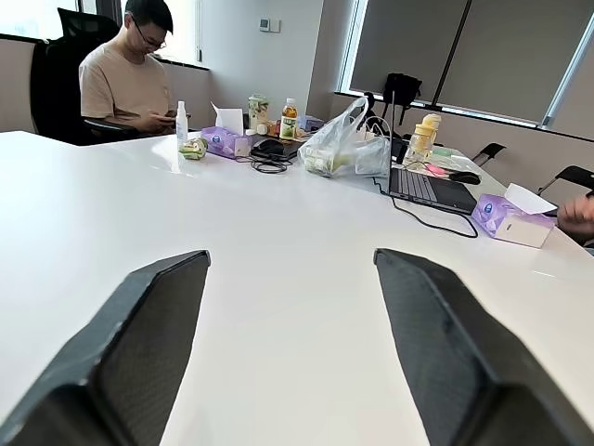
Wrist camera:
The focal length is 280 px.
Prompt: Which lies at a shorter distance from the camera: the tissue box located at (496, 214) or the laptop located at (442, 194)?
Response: tissue box

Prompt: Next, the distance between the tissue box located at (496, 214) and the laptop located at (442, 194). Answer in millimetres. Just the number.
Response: 198

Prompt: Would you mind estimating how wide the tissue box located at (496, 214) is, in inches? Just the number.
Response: 2.7

